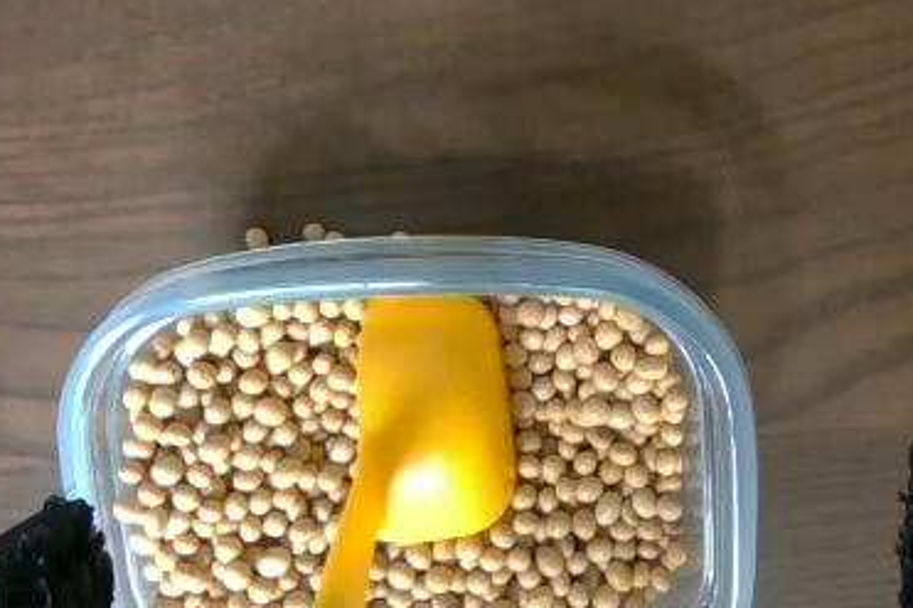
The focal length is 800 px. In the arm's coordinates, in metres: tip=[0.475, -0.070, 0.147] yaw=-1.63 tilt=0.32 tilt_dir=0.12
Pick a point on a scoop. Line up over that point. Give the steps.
Scoop: at (436, 444)
Spot straight below the gripper: (500, 353)
Gap right in the picture: about -0.014 m
Gap up in the picture: about -0.017 m
Picture right, in the arm's axes = (cos(yaw), sin(yaw)) = (cos(-1.63), sin(-1.63)) = (-0.059, -0.998)
Picture up, in the arm's axes = (-sin(yaw), cos(yaw)) = (0.998, -0.059)
Move = gap right * picture right + gap up * picture up = -0.014 * (-0.059, -0.998) + (-0.017) * (0.998, -0.059) = (-0.016, 0.015) m
New position = tip + move = (0.475, -0.070) + (-0.016, 0.015) = (0.459, -0.055) m
Length of the move = sqrt((-0.016)^2 + 0.015^2) = 0.022 m
Lined up before moving (within 0.02 m)? 0.022 >= 0.02, so no
